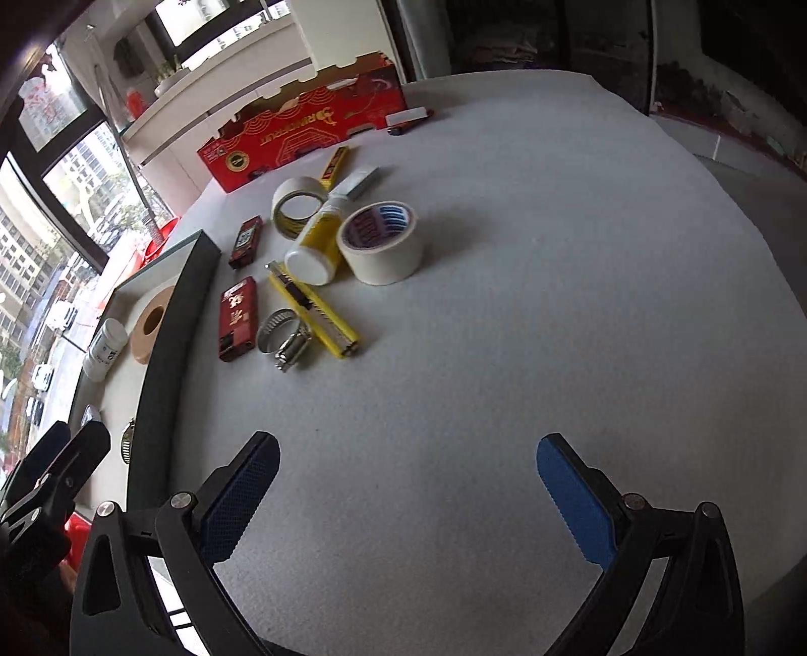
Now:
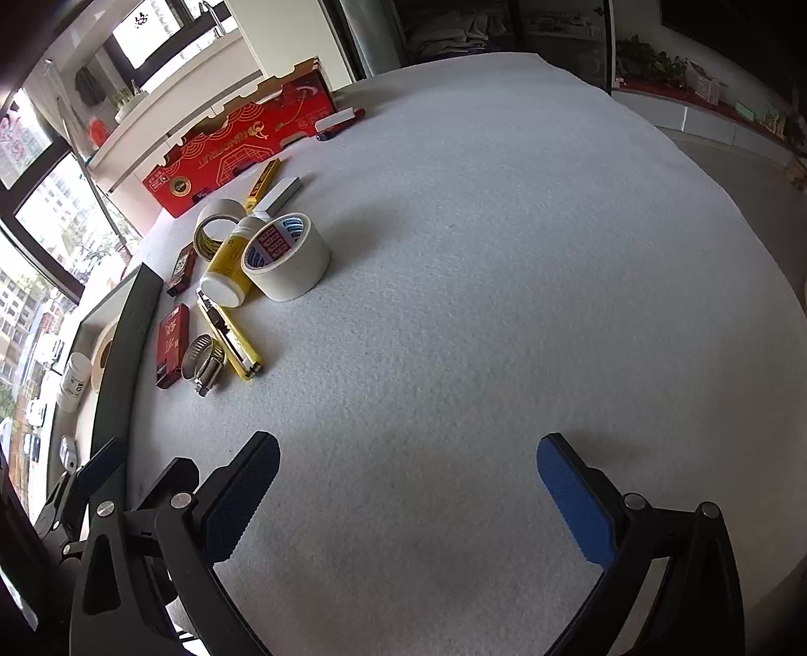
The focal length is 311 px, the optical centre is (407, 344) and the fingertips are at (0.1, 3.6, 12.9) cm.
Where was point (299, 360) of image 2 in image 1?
[401, 343]
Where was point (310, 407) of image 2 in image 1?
[416, 390]
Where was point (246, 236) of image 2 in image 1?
[339, 216]
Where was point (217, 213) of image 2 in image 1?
[301, 189]
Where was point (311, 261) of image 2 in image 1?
[412, 250]
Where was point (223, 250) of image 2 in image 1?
[316, 226]
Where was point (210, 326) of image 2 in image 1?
[291, 302]
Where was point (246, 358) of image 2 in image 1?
[343, 336]
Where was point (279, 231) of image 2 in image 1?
[374, 217]
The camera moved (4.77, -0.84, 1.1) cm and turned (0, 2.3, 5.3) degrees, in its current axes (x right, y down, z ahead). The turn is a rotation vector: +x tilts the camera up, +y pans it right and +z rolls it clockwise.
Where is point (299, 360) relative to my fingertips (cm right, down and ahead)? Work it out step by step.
Same point in image 1: (401, 343)
Lens distortion: small
With the camera's turn undone = (401, 343) rotated by (0, -2.3, -5.3) degrees = (388, 344)
Shift in x = 388 - 299 = 89 px
Pixels from centre = 388 - 407 = -19 px
Depth = (focal length · move right - pixels from centre · move ahead) / shift = (311 · 4.77 - (-19) · 1.1) / 89 = (1483.47 - (-20.9)) / 89 = 1504.37 / 89 = 16.9 cm
Right of the camera ≈ -6.1 cm
Down from the camera ≈ 0.9 cm
Offset = (right, down, depth) - fingertips = (-6.1, 0.9, 16.9) - (0.1, 3.6, 12.9) = (-6.2, -2.7, 4.0) cm
Between the fingers? no
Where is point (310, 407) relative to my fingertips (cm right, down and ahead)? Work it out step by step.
Same point in image 1: (416, 390)
Lens distortion: small
With the camera's turn undone = (416, 390) rotated by (0, -2.3, -5.3) degrees = (408, 390)
Shift in x = 408 - 310 = 98 px
Pixels from centre = 408 - 407 = 1 px
Depth = (focal length · move right - pixels from centre · move ahead) / shift = (311 · 4.77 - 1 · 1.1) / 98 = (1483.47 - 1.1) / 98 = 1482.37 / 98 = 15.1 cm
Right of the camera ≈ -4.9 cm
Down from the camera ≈ 3.2 cm
Offset = (right, down, depth) - fingertips = (-4.9, 3.2, 15.1) - (0.1, 3.6, 12.9) = (-5.0, -0.4, 2.2) cm
Between the fingers? no
